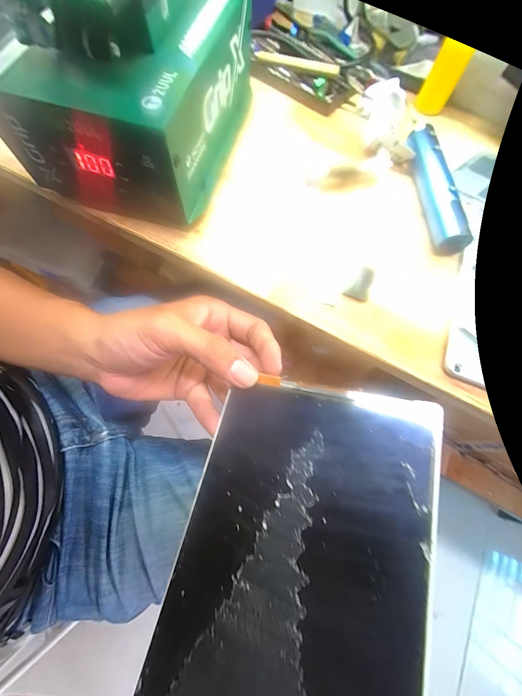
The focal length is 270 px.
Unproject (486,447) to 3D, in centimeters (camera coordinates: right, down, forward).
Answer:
(53.7, 23.6, 63.9)

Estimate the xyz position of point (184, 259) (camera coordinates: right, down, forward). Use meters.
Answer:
(-0.076, -0.087, 0.264)

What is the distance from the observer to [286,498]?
0.441 feet

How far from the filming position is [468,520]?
775 mm

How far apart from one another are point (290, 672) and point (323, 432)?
94mm

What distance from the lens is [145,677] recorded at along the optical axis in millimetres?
124

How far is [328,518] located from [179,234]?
25.9 cm

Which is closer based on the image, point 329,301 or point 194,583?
point 194,583

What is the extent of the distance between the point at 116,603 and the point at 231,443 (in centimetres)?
29.0

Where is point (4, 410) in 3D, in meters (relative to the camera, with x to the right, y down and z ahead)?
(-0.248, 0.060, 0.259)

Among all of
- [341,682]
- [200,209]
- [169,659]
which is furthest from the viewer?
[200,209]

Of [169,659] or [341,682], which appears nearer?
[341,682]

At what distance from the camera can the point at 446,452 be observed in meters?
0.712

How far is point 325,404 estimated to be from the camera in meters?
0.146

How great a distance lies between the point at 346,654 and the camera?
0.341ft

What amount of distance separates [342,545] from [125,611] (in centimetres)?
32.4

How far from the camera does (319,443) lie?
13.9 cm

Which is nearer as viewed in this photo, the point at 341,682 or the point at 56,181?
the point at 341,682

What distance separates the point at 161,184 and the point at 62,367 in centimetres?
16.3

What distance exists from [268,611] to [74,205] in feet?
1.151

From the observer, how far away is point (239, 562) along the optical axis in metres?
0.131

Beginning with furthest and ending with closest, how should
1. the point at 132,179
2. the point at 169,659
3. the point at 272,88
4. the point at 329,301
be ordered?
the point at 329,301 → the point at 272,88 → the point at 132,179 → the point at 169,659

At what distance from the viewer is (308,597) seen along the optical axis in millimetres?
116
